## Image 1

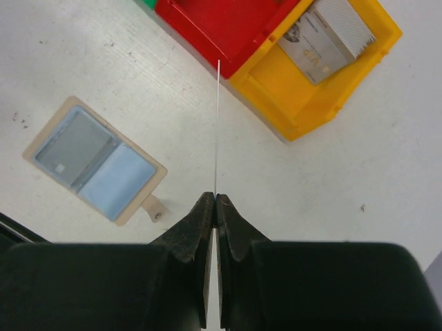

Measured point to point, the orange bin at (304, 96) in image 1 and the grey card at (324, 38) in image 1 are 8.1 centimeters apart.
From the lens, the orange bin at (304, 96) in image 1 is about 39.4 centimeters away.
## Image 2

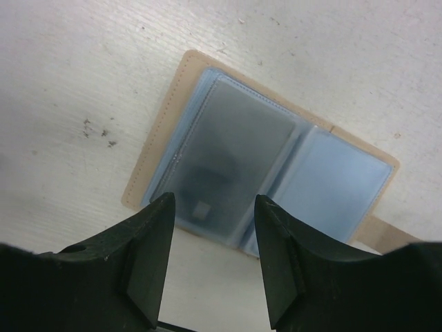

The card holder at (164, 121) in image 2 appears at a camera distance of 16.3 centimeters.
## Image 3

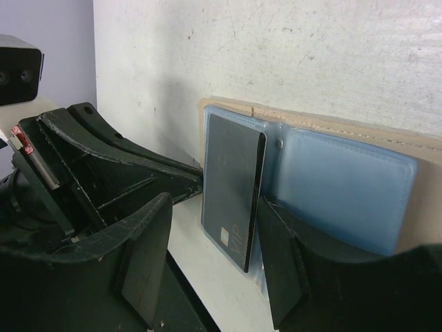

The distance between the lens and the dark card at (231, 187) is 16.3 centimeters.
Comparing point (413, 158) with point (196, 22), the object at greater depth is point (196, 22).
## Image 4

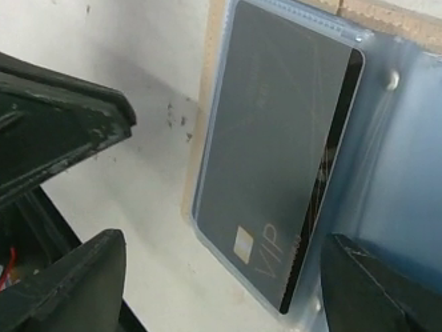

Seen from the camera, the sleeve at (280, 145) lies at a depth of 15.5 centimeters.
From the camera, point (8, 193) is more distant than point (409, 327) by 10.8 centimeters.
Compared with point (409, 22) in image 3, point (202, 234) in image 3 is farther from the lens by 13.9 centimeters.
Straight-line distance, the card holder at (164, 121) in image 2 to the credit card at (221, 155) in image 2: 4.0 centimeters.
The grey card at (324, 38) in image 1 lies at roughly 34.7 centimeters from the camera.
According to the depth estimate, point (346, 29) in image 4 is 13.2 centimeters from the camera.
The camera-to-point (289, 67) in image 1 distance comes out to 38.4 centimeters.
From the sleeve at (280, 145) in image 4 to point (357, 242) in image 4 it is 3.6 centimeters.
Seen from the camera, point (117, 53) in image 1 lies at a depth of 34.9 centimeters.
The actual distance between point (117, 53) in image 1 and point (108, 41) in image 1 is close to 1.7 centimeters.
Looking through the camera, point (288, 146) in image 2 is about 17.2 centimeters away.
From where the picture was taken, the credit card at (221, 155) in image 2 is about 16.8 centimeters away.
